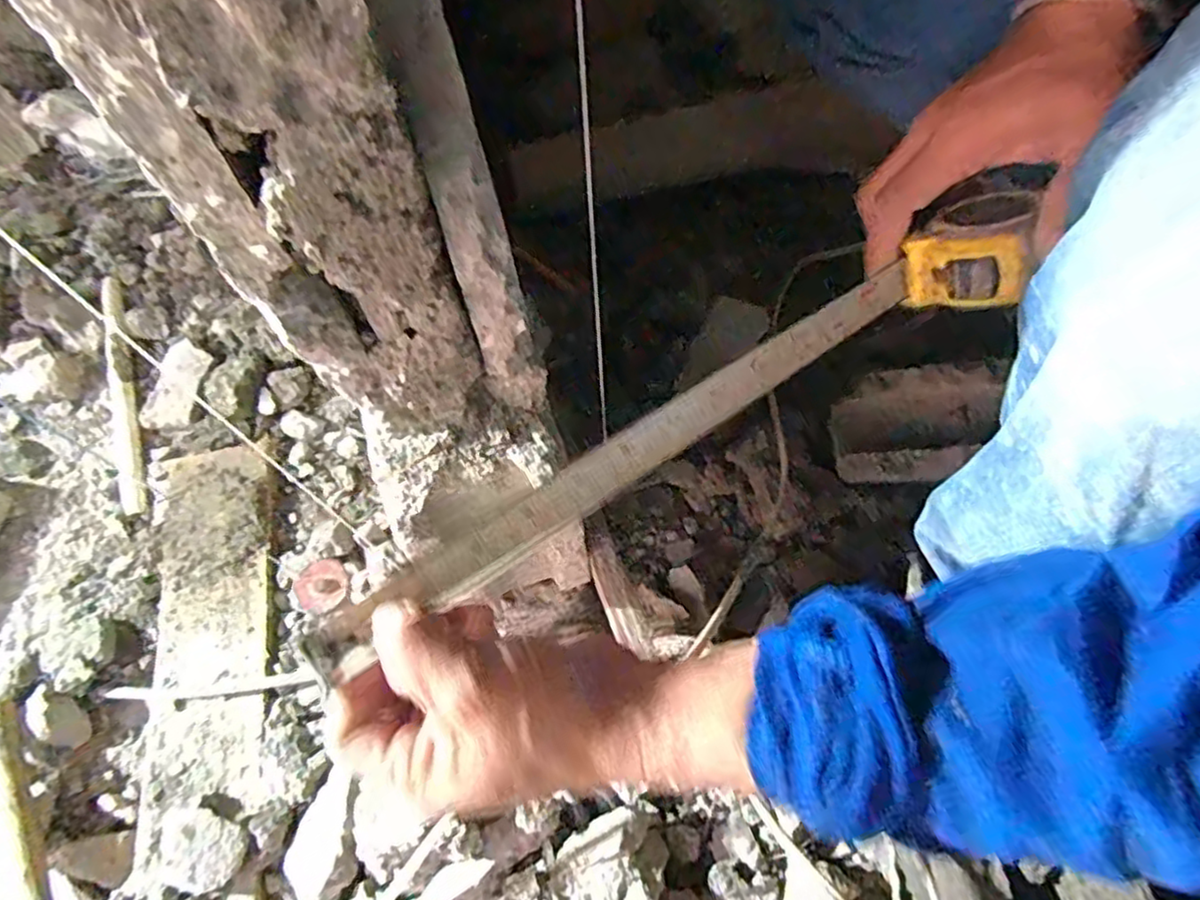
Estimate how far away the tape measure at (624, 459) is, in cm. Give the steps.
Opposite edges: (311, 632), (1035, 221)
Actual size ≈ 35.9 cm
Size in the image = √((1035 - 311)² + (632 - 221)²) = 833 px
Focal length ≈ 680 px
Depth = focal length · actual size / size in the image = 680 · 35.9 / 833 = 29.3 cm
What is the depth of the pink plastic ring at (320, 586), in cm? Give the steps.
Opposite edges: (291, 586), (350, 586)
Actual size ≈ 4.0 cm
Size in the image = 350 - 291 = 59 px
Depth = focal length · actual size / size in the image = 680 · 4.0 / 59 = 46.1 cm
